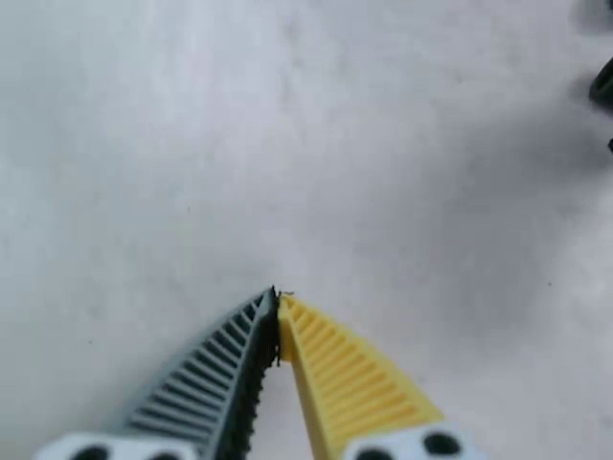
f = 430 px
What depth would a depth sensor at the camera report for pixel (x=389, y=410)?
=> 0.084 metres
Tell me the distance between the camera and pixel (x=420, y=377).
=> 0.141 metres
Pixel (x=498, y=393) is how far from the camera?
=> 0.139 metres
From the camera, how far is pixel (x=377, y=147)?
=> 0.155 metres
Could you tell me how far apart pixel (x=498, y=393) and pixel (x=295, y=208) really are?
=> 0.090 metres
Where along the depth axis is pixel (x=295, y=208), counting from the camera?
=> 0.152 metres
